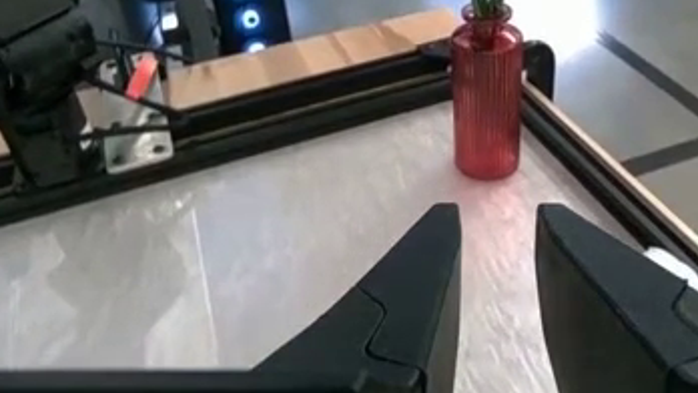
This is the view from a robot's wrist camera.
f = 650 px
| camera-to-surface at (x=237, y=11) distance | 83 inches |
| the surface at (x=225, y=183) camera depth | 22 inches |
| the surface at (x=135, y=21) z distance from camera | 98 inches |
| the surface at (x=688, y=97) camera depth | 76 inches |
| measured depth of the surface at (x=580, y=271) | 3 inches |
| the surface at (x=55, y=325) depth estimate | 18 inches |
| estimated 3D distance, the surface at (x=688, y=97) to the surface at (x=580, y=271) | 85 inches |
| camera range to the surface at (x=426, y=121) | 23 inches |
